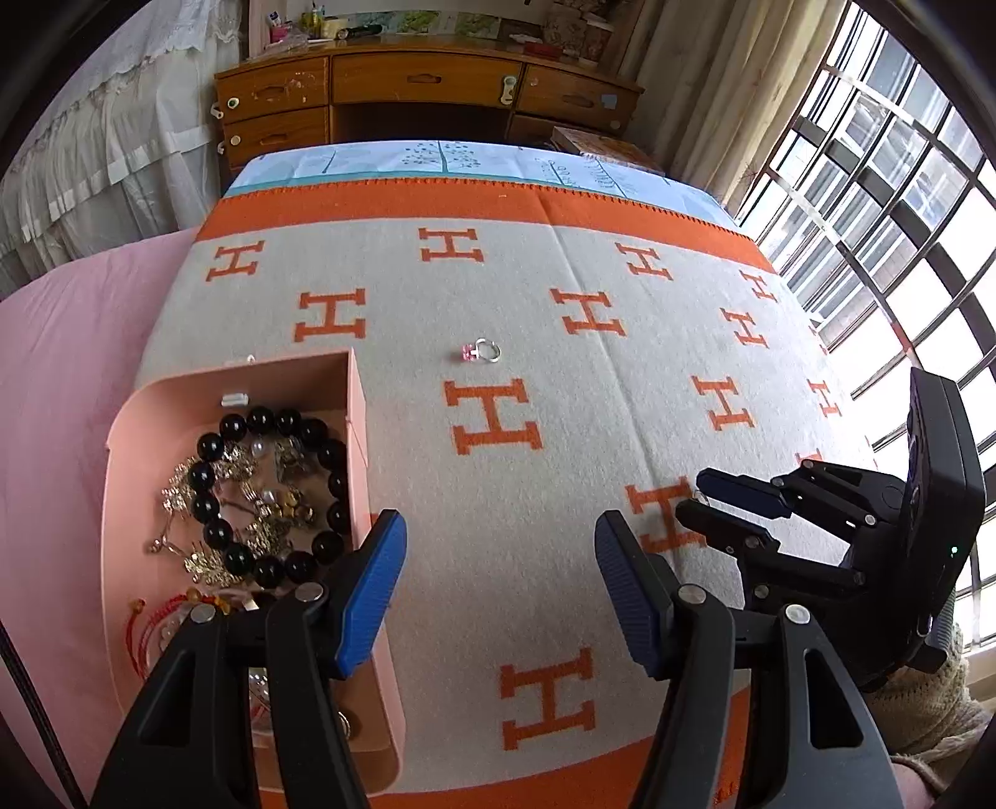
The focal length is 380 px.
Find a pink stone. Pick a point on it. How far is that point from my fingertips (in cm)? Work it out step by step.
Where the fingertips would meet: at (494, 521), depth ≈ 13.1 cm
Pink stone: at (483, 352), depth ≈ 22.4 cm
Ahead = object depth - fingertip depth = 22.4 - 13.1 = 9.3 cm
Right of the fingertips ≈ -0.7 cm
Down from the fingertips ≈ -7.6 cm
Straight-line distance = √(ahead² + right² + down²) = √(9.3² + (-0.7)² + (-7.6)²) = 12.0 cm
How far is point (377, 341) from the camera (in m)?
0.215
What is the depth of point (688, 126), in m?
0.635
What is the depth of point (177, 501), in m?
0.139
